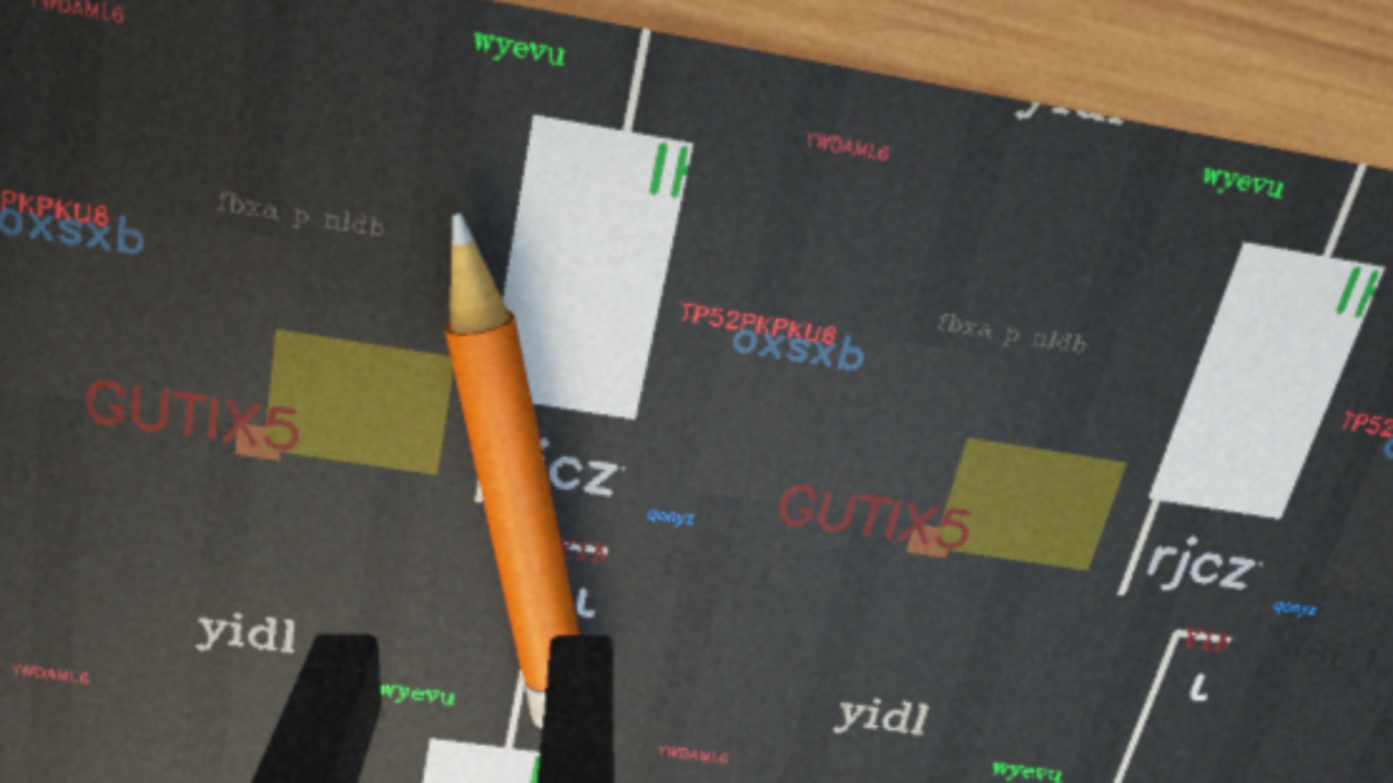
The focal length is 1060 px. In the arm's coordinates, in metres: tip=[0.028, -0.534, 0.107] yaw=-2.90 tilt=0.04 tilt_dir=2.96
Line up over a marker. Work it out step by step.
Marker: at (508, 463)
Where the gripper would land: (491, 482)
Offset right in the image ≈ 0.003 m
Offset up in the image ≈ 0.005 m
Image right, in the arm's axes = (cos(yaw), sin(yaw)) = (cos(-2.90), sin(-2.90)) = (-0.971, -0.239)
Image up, in the arm's axes = (-sin(yaw), cos(yaw)) = (0.239, -0.971)
Move = offset right × image right + offset up × image up = 0.003 × (-0.971, -0.239) + 0.005 × (0.239, -0.971) = (-0.002, -0.006) m
New position = tip + move = (0.028, -0.534) + (-0.002, -0.006) = (0.026, -0.540) m
Length of the move = √((-0.002)² + (-0.006)²) = 0.006 m
Lined up already (within 0.02 m)? 0.006 < 0.02, so yes
